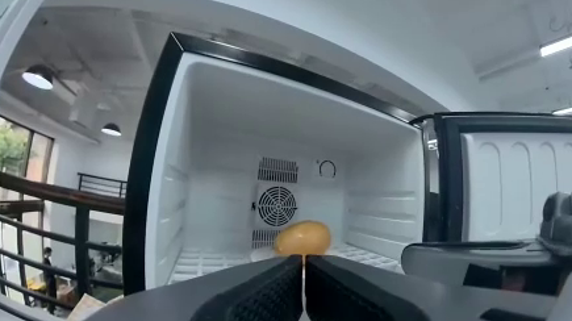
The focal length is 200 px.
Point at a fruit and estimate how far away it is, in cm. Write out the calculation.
Position in the image: (301, 238)
Opposite edges: (276, 238), (330, 238)
Size in pixels = 330 - 276 = 54 px
True size: about 8.1 cm
Depth = focal length * true size / size in pixels = 200 * 8.1 / 54 = 30.0 cm
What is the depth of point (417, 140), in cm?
33.0
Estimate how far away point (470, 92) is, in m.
2.727
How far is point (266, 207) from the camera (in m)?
0.396
